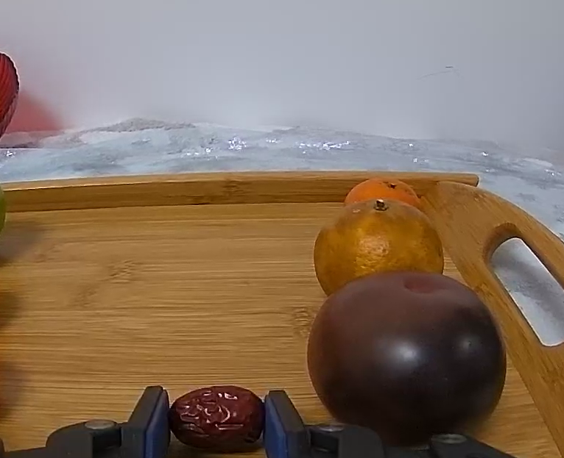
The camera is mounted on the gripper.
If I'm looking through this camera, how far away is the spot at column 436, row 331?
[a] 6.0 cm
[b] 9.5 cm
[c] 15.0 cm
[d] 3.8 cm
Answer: [c]
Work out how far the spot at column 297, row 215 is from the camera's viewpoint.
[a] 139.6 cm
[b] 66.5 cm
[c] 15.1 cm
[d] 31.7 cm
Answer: [d]
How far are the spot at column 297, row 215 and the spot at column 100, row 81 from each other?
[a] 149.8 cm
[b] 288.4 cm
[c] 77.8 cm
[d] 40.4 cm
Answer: [d]
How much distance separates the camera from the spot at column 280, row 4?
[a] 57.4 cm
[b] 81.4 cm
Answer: [a]
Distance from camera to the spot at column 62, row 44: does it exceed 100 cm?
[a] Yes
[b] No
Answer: [b]
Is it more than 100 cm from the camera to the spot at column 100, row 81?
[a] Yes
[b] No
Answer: [b]
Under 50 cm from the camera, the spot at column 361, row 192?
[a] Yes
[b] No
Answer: [a]
